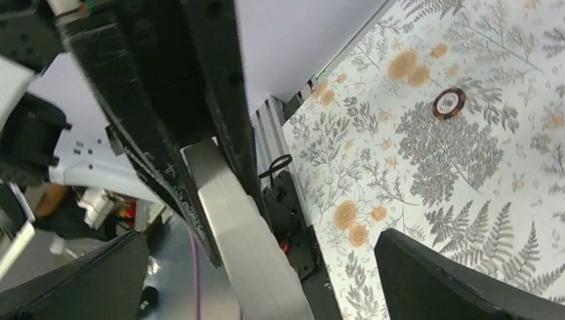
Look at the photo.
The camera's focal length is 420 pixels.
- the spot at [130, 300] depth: 12.2 cm
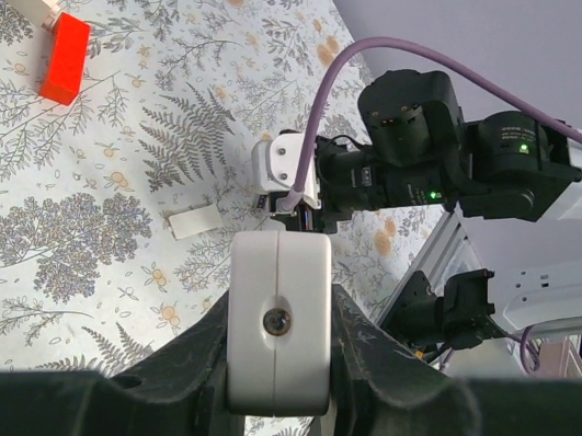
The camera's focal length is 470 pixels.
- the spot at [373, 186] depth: 42.0 cm
